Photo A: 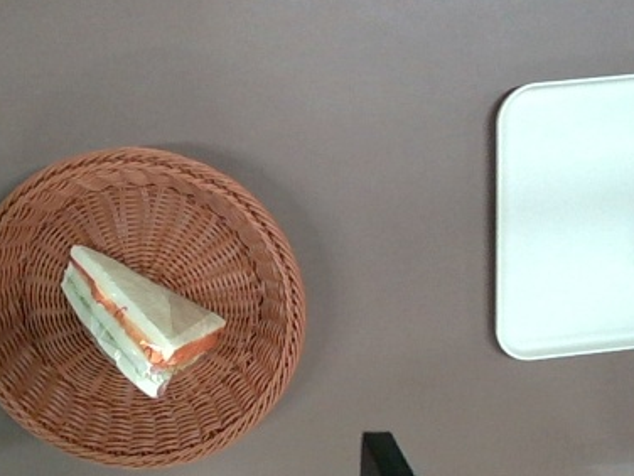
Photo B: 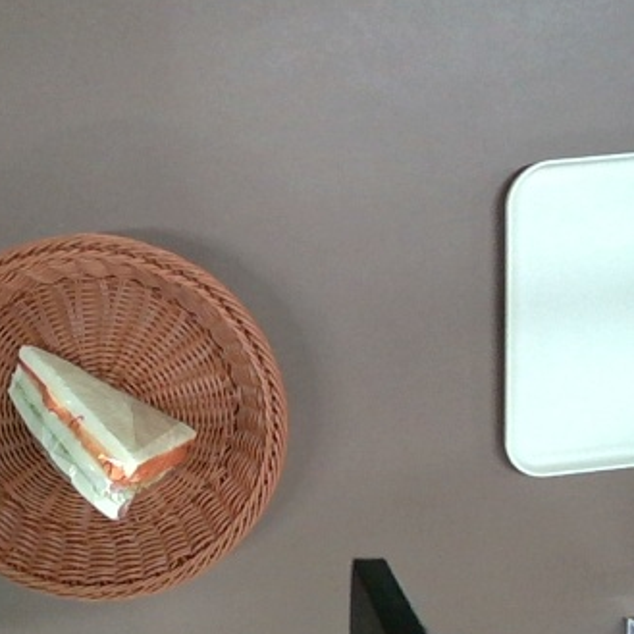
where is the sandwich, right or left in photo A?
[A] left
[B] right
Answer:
A
